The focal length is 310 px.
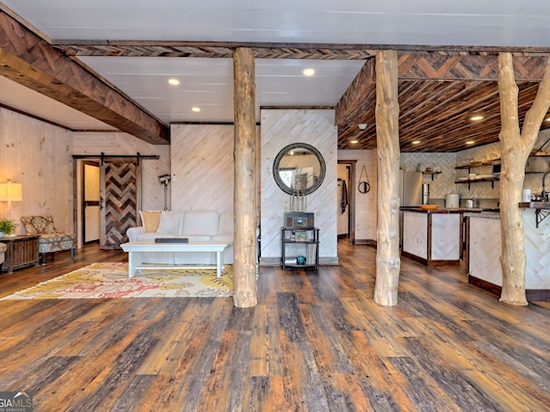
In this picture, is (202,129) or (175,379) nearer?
(175,379)

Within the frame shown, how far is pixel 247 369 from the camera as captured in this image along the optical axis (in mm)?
2113

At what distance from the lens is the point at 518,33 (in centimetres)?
317

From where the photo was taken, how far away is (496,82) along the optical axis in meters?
3.78

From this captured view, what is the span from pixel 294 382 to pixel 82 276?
414 cm

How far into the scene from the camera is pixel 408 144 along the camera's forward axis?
25.3ft

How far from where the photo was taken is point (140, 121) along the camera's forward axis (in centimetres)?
585

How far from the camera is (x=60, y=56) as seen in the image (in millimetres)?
3599

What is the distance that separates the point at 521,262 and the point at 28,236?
283 inches

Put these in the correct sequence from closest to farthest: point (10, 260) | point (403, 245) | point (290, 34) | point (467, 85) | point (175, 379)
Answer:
point (175, 379), point (290, 34), point (467, 85), point (10, 260), point (403, 245)

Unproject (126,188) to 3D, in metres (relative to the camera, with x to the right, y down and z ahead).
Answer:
(-3.73, -0.44, 7.93)

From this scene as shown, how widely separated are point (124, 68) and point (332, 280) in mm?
4030

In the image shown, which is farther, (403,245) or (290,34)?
(403,245)

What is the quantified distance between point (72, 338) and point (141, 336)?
544 millimetres

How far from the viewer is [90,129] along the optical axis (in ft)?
25.0

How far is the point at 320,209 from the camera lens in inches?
227

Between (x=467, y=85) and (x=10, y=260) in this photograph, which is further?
(x=10, y=260)

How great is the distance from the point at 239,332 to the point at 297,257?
9.24 feet

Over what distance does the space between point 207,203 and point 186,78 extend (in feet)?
10.1

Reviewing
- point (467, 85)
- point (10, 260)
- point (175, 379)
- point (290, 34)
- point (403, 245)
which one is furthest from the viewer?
point (403, 245)

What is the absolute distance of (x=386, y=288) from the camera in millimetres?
3413

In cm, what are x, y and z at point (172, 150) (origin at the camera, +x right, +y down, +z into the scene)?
(-225, -123, 693)

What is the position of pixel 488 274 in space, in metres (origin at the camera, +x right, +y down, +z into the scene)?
(2.71, 0.87, 3.94)
